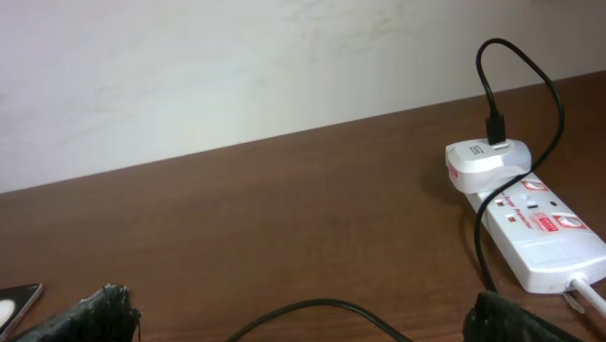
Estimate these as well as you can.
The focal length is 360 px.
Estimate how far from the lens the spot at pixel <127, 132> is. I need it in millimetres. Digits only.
641
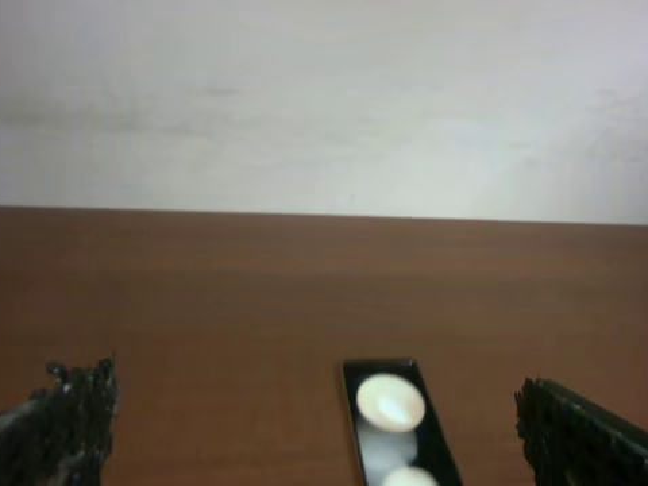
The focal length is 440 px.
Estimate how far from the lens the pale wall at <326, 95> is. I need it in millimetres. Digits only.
572
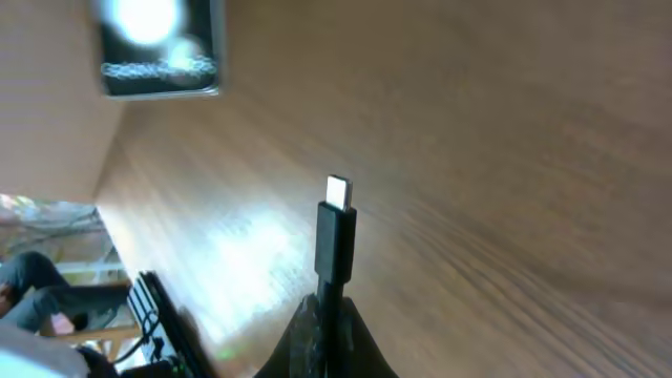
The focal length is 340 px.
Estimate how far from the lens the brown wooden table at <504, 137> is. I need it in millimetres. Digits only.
283
